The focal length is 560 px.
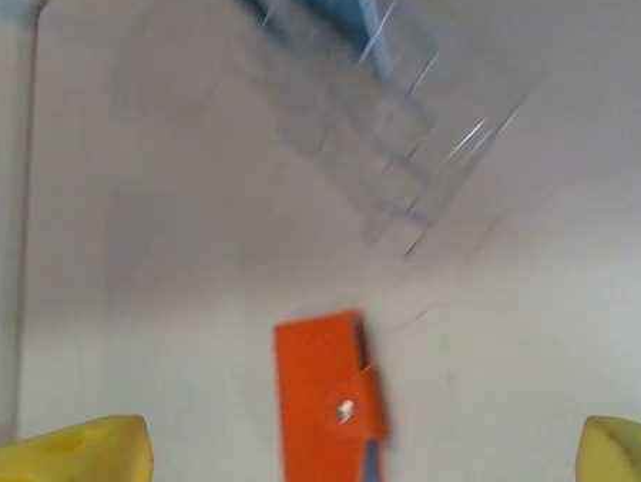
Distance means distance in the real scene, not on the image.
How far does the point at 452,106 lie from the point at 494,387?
0.447 feet

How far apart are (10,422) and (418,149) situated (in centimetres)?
72.1

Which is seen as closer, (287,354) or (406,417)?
(406,417)

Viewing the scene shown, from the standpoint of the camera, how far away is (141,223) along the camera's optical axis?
523mm

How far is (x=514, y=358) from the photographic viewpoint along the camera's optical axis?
238 mm

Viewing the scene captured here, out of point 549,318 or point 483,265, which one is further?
point 483,265

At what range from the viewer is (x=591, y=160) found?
0.726 feet

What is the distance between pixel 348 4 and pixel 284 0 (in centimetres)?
8.0

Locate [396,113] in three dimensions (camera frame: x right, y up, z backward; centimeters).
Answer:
(4.2, 6.9, -30.2)

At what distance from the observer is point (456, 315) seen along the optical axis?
0.863 ft

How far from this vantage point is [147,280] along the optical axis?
503mm

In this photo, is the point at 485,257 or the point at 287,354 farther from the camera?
the point at 287,354

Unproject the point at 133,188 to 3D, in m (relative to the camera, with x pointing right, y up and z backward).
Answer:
(-0.177, 0.049, -0.543)

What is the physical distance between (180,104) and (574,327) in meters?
0.379

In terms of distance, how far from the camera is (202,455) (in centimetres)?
41.4

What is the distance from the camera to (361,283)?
0.311 metres

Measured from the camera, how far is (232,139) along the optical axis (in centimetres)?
42.1
